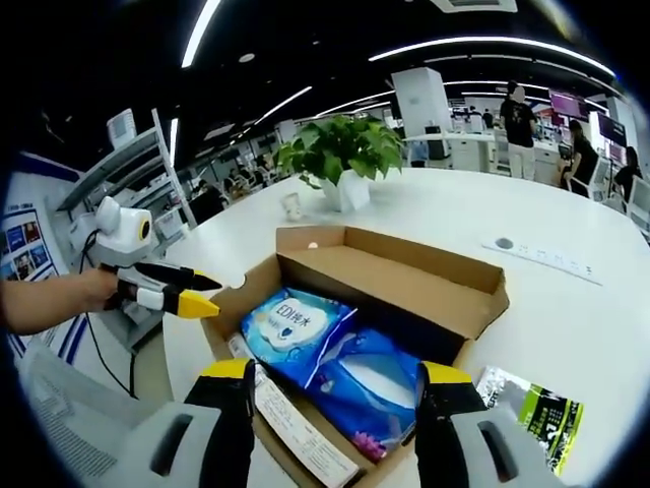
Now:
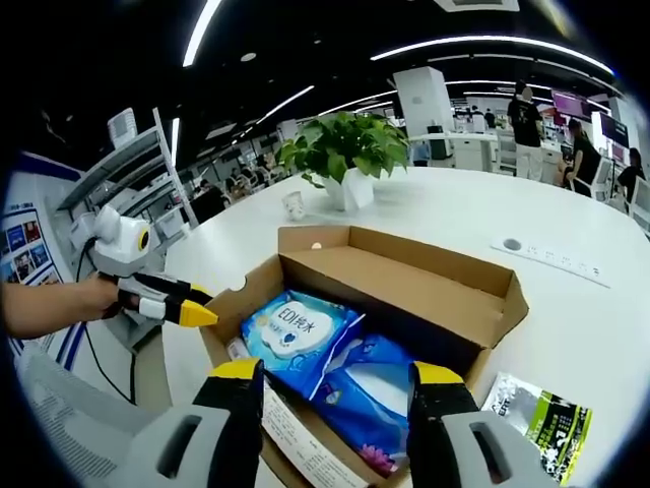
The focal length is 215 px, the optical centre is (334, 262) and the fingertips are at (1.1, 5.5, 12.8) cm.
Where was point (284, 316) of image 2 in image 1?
[282, 312]
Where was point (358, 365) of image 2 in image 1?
[350, 356]
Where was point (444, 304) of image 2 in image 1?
[432, 300]
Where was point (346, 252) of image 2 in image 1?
[342, 251]
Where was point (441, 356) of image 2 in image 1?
[428, 347]
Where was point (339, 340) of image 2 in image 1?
[332, 333]
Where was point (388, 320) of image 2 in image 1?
[379, 315]
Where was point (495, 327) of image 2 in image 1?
[481, 321]
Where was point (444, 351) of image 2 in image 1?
[431, 342]
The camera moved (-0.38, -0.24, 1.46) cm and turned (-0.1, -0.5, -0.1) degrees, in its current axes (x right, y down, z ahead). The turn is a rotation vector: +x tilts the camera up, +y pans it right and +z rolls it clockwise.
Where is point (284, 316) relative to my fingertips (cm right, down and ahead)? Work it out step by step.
Match in image 1: (282, 312)
Lens distortion: small
Without the rotation = (282, 312) rotated by (0.1, 0.5, 0.1) degrees = (284, 311)
Parallax in y = 311 - 316 = -5 px, too small to triangulate
Estimated depth ~ 26.7 cm
Right of the camera ~ -6.4 cm
Down from the camera ~ 7.0 cm
From the fingertips = (right, down, depth) - fingertips = (-6.4, 7.0, 26.7) - (1.1, 5.5, 12.8) = (-7.5, 1.5, 13.9) cm
Is that point where the fingertips would close? no
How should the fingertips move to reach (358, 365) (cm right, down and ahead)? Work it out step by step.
Match in image 1: (350, 356)
Lens distortion: small
Without the rotation = (350, 356) rotated by (0.1, 0.5, 0.1) degrees = (352, 356)
Parallax in y = 356 - 365 = -9 px, too small to triangulate
Estimated depth ~ 17.0 cm
Right of the camera ~ 2.1 cm
Down from the camera ~ 8.9 cm
From the fingertips = (right, down, depth) - fingertips = (2.1, 8.9, 17.0) - (1.1, 5.5, 12.8) = (1.0, 3.4, 4.2) cm
Is that point where the fingertips would close? no
